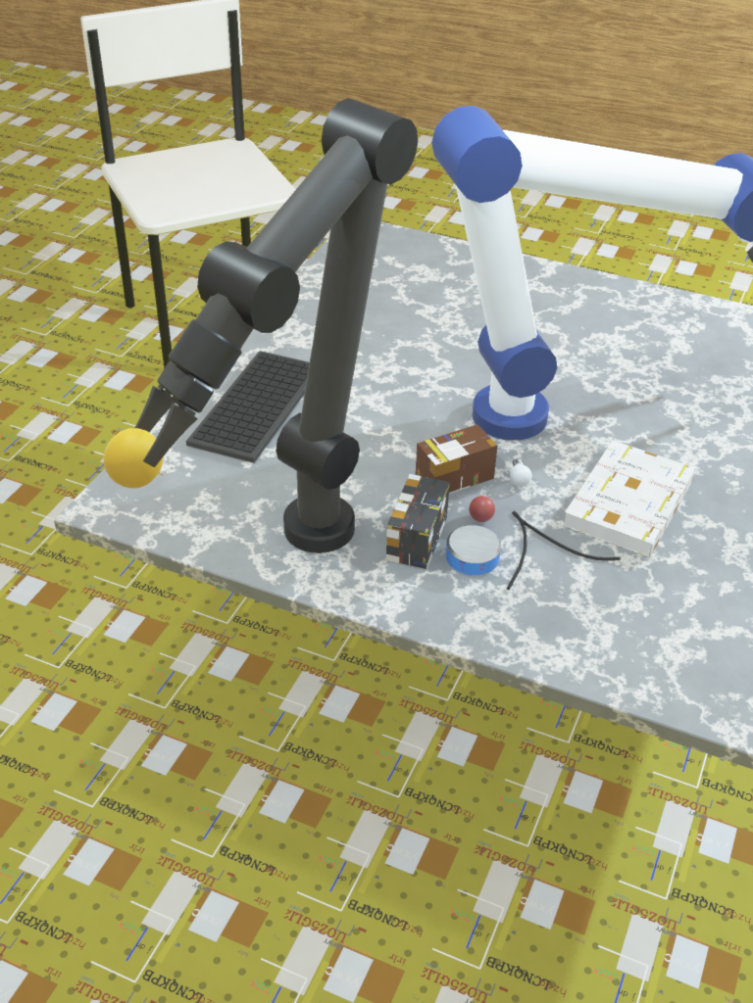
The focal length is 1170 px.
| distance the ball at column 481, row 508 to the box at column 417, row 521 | 0.14 m |
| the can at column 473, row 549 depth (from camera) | 1.81 m |
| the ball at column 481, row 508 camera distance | 1.88 m |
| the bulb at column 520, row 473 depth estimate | 1.95 m |
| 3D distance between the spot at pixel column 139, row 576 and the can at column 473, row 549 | 1.12 m |
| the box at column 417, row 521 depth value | 1.79 m |
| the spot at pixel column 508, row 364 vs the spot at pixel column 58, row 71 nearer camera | The spot at pixel column 508, row 364 |
